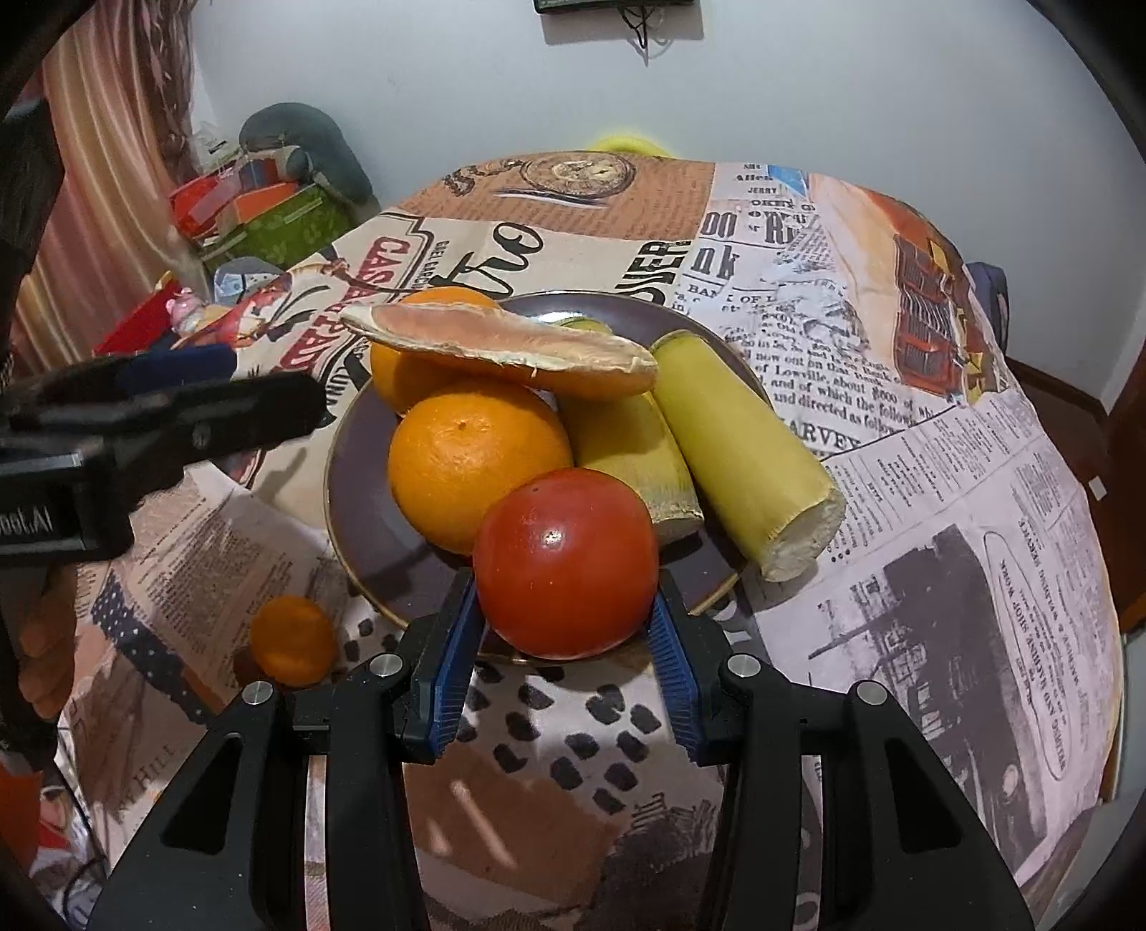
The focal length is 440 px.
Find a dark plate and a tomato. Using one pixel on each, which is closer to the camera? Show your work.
Dark plate: at (403, 573), depth ≈ 15.4 cm
Tomato: at (566, 561), depth ≈ 9.4 cm
Depths: 9.4 < 15.4
Closer to the camera: tomato
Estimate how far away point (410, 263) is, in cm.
36.0
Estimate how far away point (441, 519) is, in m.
0.136
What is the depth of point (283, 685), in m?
0.126
